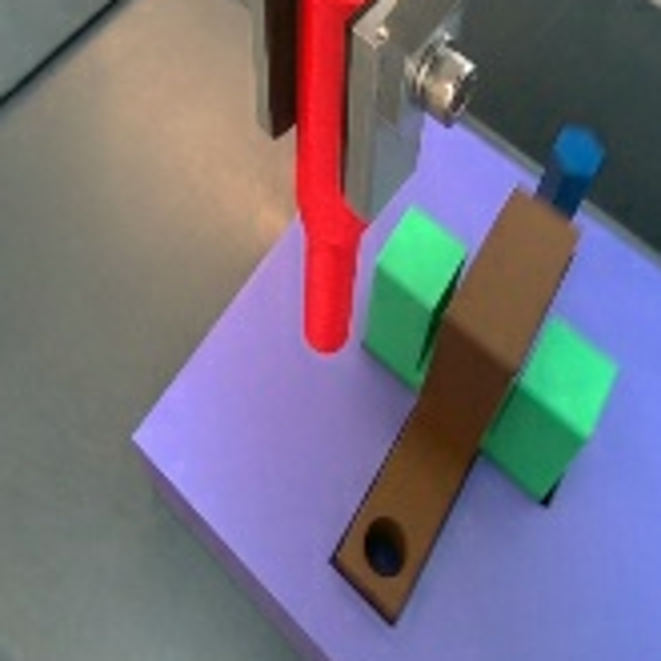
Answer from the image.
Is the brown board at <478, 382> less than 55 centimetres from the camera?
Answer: Yes
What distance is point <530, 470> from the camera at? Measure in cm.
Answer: 28.2 centimetres
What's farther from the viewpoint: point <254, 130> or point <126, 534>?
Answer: Point <254, 130>
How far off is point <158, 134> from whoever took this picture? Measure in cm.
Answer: 42.8 centimetres
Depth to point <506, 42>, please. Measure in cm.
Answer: 41.8 centimetres
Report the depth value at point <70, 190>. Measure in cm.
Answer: 40.5 centimetres
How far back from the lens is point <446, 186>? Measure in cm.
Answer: 35.6 centimetres
